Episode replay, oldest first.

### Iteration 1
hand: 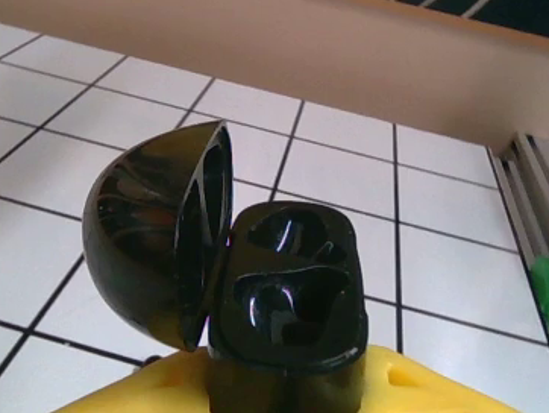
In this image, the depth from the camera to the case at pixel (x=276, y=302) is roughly 79 millimetres.

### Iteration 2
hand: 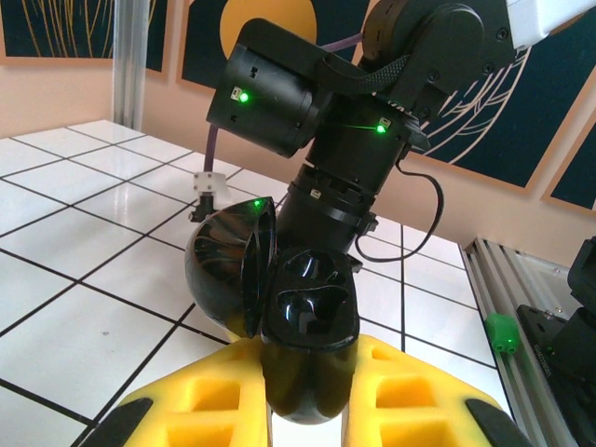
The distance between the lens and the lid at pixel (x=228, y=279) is 69 millimetres.
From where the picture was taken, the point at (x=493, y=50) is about 201 millimetres away.
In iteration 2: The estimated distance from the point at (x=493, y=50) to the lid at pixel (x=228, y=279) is 208 millimetres.
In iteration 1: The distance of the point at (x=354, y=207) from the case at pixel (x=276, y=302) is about 410 millimetres.

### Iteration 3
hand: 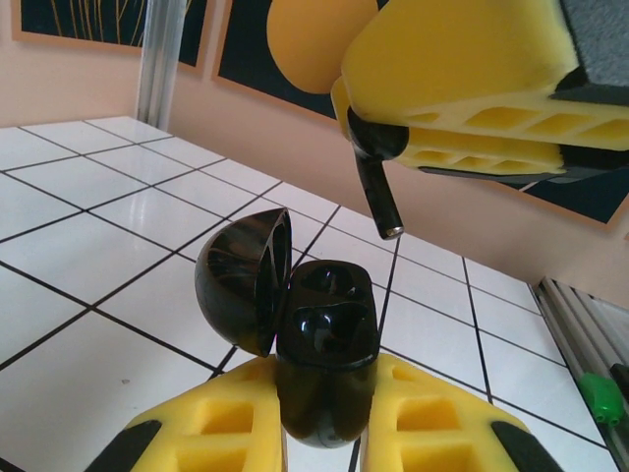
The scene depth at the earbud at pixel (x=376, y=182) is 93 millimetres.

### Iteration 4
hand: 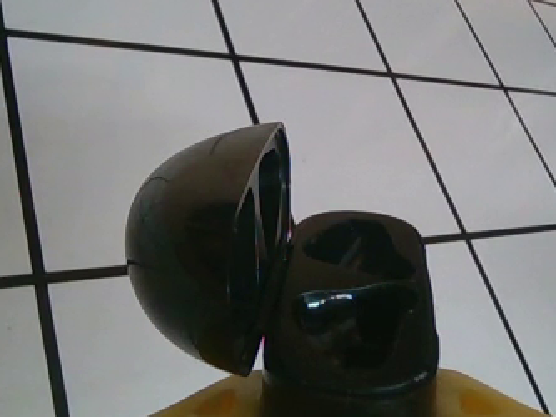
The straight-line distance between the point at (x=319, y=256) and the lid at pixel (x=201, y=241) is 23 millimetres.
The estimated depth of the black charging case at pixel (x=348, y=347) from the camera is 80 millimetres.
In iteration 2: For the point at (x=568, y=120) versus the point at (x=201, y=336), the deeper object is the point at (x=568, y=120).
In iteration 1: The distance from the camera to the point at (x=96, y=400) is 74 millimetres.
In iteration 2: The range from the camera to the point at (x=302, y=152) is 699 millimetres.
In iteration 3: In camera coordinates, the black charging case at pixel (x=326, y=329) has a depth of 81 millimetres.
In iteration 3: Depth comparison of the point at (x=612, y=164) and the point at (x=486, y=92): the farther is the point at (x=612, y=164).
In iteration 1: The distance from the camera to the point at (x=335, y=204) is 483 millimetres.
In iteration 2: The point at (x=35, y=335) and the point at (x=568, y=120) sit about 739 millimetres from each other.
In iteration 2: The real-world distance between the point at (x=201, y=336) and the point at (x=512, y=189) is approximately 583 millimetres.
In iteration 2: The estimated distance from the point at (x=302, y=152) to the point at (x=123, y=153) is 311 millimetres.
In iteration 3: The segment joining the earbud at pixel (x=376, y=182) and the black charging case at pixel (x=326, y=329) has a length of 37 millimetres.
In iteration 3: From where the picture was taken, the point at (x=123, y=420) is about 207 millimetres away.
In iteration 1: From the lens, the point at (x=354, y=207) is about 484 millimetres away.
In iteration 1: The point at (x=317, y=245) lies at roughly 90 millimetres from the camera.
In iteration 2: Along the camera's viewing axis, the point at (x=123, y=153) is 597 millimetres out.
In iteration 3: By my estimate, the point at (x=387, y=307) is 392 millimetres from the camera.
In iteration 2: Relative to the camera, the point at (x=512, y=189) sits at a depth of 636 millimetres.
